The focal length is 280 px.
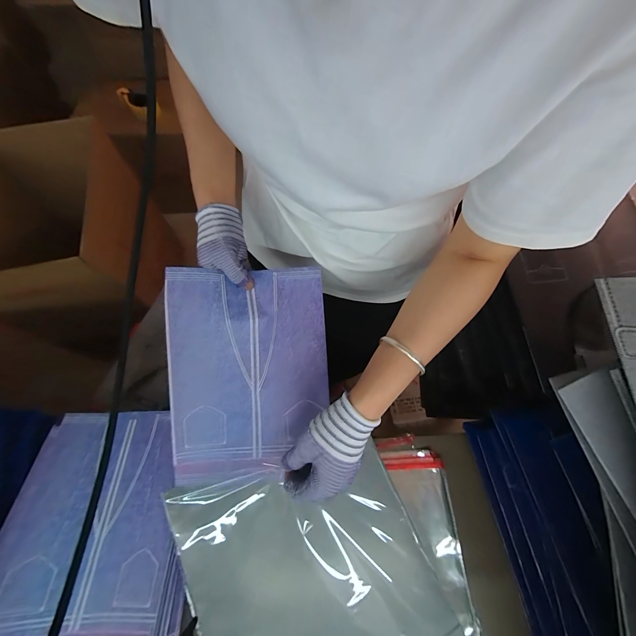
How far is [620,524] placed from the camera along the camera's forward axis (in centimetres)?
25.1

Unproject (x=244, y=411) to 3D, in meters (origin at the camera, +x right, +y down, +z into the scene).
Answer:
(-0.101, 0.128, 0.379)

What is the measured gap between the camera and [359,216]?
28.4cm

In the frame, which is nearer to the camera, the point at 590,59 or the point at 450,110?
the point at 590,59

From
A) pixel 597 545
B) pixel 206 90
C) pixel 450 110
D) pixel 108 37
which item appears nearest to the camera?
pixel 450 110

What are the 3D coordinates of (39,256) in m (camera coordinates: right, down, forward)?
(-1.164, -0.256, 1.160)

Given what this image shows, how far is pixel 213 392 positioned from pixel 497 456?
398 mm

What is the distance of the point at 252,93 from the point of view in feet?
0.668

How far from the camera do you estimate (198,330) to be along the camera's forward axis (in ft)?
1.160

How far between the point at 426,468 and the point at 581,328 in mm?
309

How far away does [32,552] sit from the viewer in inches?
14.31

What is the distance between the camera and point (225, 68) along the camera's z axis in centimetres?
19.6

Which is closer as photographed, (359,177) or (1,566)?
(359,177)

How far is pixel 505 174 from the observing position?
21.3cm

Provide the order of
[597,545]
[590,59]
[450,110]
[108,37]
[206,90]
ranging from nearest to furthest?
[590,59] → [450,110] → [206,90] → [597,545] → [108,37]

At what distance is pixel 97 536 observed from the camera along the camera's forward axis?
379mm

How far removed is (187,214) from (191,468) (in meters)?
1.587

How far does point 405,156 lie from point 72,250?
1625 millimetres

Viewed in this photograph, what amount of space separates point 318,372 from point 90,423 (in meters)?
0.396

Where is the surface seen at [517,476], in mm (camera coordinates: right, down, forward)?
(256, 203, 356)

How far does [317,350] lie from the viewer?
0.378 m

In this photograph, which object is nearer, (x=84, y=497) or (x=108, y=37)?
(x=84, y=497)

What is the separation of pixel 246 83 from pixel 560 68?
18.9cm
